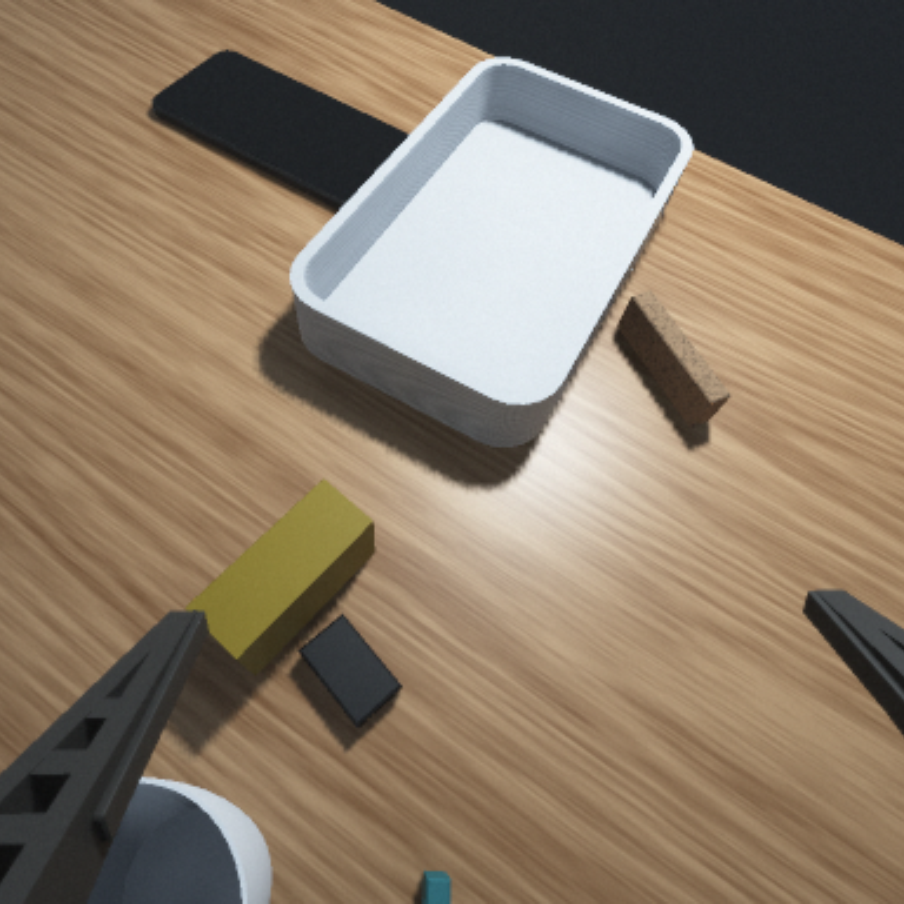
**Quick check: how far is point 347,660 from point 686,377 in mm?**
203 mm

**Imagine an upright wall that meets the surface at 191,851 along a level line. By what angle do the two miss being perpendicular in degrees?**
0°

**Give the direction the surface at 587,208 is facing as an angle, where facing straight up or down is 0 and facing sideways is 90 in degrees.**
0°

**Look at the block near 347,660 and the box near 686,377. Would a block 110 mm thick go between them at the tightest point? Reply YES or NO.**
YES

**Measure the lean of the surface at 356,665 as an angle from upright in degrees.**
90°

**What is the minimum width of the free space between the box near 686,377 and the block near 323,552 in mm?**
168 mm

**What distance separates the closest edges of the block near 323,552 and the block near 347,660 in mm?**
7 mm

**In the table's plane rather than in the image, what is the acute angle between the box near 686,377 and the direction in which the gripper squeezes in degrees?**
67°

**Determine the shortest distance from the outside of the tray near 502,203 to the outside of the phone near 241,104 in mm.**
13 mm

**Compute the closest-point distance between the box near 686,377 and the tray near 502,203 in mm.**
8 mm

